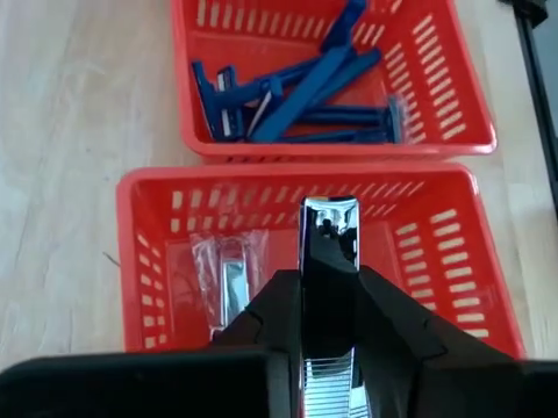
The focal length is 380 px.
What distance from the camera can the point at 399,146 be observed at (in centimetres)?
15.8

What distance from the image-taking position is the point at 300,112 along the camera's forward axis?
18.7cm

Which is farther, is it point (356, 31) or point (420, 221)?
point (356, 31)

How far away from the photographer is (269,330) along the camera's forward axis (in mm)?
67

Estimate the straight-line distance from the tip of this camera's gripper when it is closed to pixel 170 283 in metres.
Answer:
0.09

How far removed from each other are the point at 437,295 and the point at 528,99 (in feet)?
0.67

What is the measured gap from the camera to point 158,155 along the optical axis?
0.18m

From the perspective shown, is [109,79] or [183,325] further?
[109,79]

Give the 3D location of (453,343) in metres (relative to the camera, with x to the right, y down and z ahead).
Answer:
(0.029, 0.023, 0.062)

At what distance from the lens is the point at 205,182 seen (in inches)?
5.38

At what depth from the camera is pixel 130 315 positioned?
0.11 meters

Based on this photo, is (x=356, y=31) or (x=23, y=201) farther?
(x=356, y=31)

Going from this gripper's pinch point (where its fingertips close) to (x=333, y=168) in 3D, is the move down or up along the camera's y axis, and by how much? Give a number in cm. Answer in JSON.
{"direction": "up", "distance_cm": 3.6}

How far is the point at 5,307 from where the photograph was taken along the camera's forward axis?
0.15m

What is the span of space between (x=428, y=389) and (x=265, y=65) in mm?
196

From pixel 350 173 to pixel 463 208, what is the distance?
5.7cm

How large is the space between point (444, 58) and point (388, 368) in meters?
0.18

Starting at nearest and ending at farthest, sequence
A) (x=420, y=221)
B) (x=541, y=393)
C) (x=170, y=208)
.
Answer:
1. (x=541, y=393)
2. (x=170, y=208)
3. (x=420, y=221)

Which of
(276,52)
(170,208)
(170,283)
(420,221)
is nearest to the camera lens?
(170,208)

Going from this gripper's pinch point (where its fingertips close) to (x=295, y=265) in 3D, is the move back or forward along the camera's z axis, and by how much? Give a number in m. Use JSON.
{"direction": "forward", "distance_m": 0.079}

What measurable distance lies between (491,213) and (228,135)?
0.578 feet

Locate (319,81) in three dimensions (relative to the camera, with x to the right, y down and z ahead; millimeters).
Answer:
(21, -66, 194)

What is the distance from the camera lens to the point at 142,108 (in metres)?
0.19

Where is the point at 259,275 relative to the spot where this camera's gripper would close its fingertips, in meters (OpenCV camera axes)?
(-0.024, 0.012, 0.072)

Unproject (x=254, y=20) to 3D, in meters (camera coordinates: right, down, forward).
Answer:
(-0.014, -0.104, 0.209)

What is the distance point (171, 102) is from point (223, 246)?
0.08 meters

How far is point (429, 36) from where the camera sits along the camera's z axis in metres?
0.21
